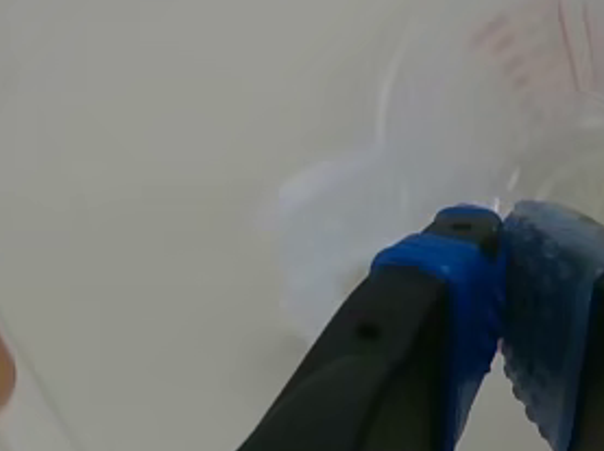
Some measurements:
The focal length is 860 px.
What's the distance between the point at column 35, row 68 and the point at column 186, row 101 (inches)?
2.9 inches
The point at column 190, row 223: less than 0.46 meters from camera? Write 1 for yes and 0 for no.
1
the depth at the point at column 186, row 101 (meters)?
0.336 meters
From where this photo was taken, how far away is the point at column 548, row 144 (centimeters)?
27.2 centimeters
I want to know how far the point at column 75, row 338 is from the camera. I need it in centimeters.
31.1 centimeters
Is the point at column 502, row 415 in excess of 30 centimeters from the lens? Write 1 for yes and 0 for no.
0
